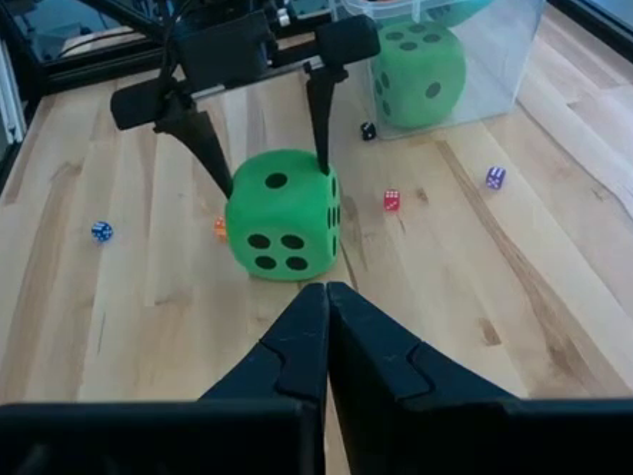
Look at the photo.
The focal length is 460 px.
Need depth of the spot at pixel (429, 394) from the camera.
Answer: 6.1 cm
how far away is the spot at pixel (392, 408) from the camera in this shot
Answer: 6.4 cm
Can you tell me whether the spot at pixel (56, 43) or the spot at pixel (476, 289) is closer to the camera?
Answer: the spot at pixel (476, 289)
Tell me the distance between the camera and the spot at pixel (560, 146).
Answer: 44.8 cm
Would you say the spot at pixel (75, 63) sits under 150 cm away from the camera? Answer yes or no.
Answer: yes
Can you tell if the spot at pixel (419, 282) is more than 20 cm away from the camera? Answer yes or no.
Answer: yes
